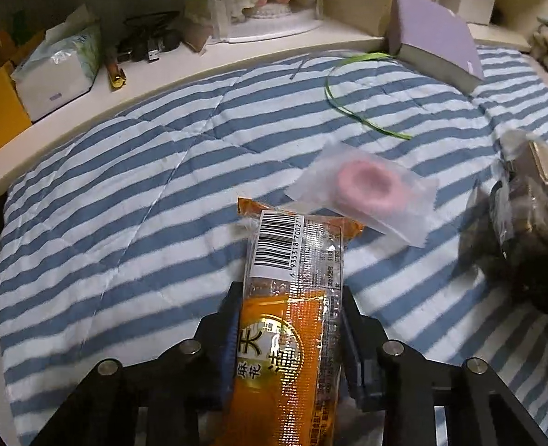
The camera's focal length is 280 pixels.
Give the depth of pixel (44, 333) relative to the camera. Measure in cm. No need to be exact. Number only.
11
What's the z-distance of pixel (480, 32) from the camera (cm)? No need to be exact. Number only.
29
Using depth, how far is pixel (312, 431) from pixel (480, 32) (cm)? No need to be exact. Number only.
50
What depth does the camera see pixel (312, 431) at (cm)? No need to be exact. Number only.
8
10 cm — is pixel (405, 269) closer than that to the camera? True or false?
False.
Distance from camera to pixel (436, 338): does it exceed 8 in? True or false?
False.
